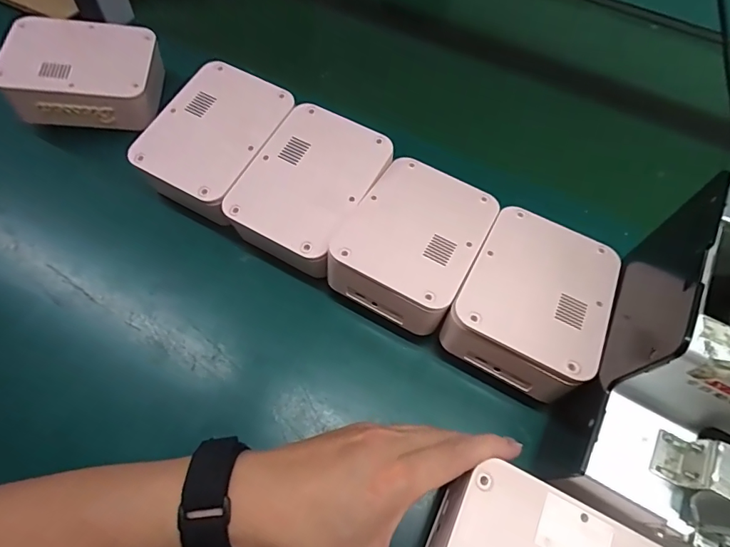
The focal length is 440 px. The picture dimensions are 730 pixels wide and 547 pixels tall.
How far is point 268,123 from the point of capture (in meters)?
0.373

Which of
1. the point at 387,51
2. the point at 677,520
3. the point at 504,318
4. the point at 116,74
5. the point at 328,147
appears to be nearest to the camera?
the point at 677,520

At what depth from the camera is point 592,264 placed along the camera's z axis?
1.080ft

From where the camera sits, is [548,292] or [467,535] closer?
[467,535]

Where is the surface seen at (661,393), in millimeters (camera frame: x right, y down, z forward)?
(171, 69, 253)

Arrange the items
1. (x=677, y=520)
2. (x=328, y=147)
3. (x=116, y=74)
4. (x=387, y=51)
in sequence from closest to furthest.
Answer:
(x=677, y=520)
(x=328, y=147)
(x=116, y=74)
(x=387, y=51)

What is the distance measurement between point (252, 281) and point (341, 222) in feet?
0.321

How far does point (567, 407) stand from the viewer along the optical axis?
301 millimetres

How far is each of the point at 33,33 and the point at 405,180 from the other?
37.5 cm

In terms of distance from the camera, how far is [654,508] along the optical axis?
231mm

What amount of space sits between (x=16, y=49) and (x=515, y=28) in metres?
0.758

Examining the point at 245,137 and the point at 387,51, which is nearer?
the point at 245,137

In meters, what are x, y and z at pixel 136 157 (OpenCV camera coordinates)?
(-0.191, -0.097, 0.367)

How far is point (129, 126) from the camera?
0.430 meters

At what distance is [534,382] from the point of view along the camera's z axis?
30.2cm

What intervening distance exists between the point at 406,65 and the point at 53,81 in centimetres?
39.1

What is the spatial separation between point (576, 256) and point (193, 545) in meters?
0.310

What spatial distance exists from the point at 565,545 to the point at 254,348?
24.3 cm

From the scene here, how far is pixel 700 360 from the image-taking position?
0.200 metres

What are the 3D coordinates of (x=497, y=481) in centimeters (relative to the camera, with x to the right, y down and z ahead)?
(7.6, 11.9, 25.2)

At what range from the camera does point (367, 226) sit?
0.338 m

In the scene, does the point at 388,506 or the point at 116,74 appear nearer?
the point at 388,506

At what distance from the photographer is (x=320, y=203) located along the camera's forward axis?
34.9 centimetres
